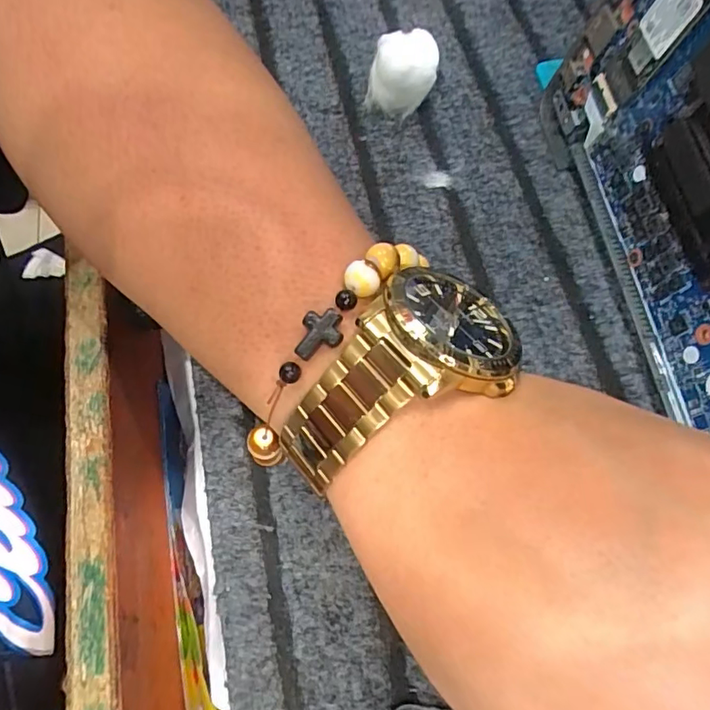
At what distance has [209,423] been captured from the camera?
0.20 metres

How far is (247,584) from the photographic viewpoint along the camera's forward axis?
6.97 inches

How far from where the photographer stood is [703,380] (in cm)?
17.9

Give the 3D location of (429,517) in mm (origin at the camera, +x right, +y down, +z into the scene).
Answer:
(17, 37, 118)

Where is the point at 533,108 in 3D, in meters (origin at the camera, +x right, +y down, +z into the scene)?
(0.089, -0.123, 0.265)

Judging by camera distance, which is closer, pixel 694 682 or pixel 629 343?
pixel 694 682

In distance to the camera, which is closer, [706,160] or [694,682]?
[694,682]

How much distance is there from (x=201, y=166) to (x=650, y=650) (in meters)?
0.16

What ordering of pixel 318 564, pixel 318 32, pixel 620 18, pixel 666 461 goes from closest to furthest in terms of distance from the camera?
pixel 666 461, pixel 318 564, pixel 620 18, pixel 318 32

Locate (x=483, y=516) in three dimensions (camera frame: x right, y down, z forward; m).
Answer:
(0.028, 0.035, 0.113)

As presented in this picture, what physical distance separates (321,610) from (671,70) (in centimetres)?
22.7

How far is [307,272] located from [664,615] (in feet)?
0.36

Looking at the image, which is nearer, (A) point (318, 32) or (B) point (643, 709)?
(B) point (643, 709)

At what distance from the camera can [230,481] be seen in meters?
0.19

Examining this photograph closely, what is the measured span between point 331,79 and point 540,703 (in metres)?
0.28

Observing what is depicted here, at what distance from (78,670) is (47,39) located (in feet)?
0.69

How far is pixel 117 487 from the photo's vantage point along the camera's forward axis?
197mm

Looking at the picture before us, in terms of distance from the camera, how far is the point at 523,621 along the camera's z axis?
0.323ft

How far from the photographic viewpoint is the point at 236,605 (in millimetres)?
175

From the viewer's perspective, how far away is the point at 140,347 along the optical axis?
0.27 m

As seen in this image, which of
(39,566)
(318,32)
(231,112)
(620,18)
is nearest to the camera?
(231,112)

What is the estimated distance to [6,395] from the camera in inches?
15.53

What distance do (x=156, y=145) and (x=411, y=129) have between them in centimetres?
13.9
